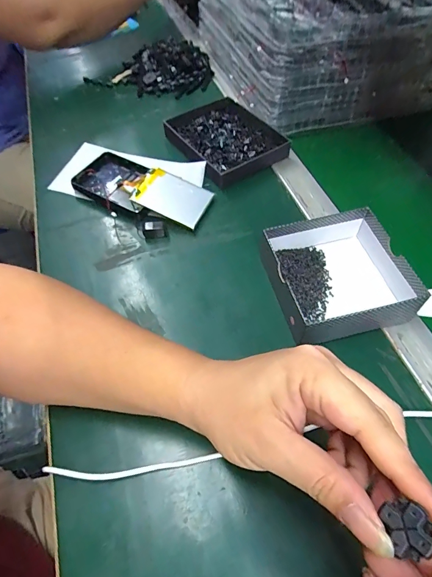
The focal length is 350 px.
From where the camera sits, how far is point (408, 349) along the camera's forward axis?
0.313 meters

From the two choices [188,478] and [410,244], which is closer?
[188,478]

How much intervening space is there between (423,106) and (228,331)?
48.8cm

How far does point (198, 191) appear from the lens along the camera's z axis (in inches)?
16.59

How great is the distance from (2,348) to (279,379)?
201 mm

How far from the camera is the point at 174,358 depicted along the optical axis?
0.238m

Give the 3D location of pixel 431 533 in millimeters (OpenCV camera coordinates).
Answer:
(91, 104, 150)

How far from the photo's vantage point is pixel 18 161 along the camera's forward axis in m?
0.729

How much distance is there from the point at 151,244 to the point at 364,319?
230mm

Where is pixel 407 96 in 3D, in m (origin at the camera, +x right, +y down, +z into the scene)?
(0.281, -0.281, 0.518)

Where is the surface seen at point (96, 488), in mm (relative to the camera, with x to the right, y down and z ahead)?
(-86, 143, 254)

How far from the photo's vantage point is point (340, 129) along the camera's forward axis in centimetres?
52.5

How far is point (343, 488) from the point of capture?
168 mm

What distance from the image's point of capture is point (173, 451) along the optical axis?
0.865 feet

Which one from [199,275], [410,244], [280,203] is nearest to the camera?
[199,275]

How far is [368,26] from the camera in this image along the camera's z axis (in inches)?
16.70

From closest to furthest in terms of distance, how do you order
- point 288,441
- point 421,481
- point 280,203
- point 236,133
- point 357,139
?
point 421,481 < point 288,441 < point 280,203 < point 236,133 < point 357,139

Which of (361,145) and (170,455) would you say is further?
(361,145)

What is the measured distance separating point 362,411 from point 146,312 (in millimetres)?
219

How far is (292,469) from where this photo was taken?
17.9 cm

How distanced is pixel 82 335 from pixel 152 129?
1.247 feet

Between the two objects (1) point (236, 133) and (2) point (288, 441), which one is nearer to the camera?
(2) point (288, 441)

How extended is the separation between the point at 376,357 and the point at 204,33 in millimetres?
612
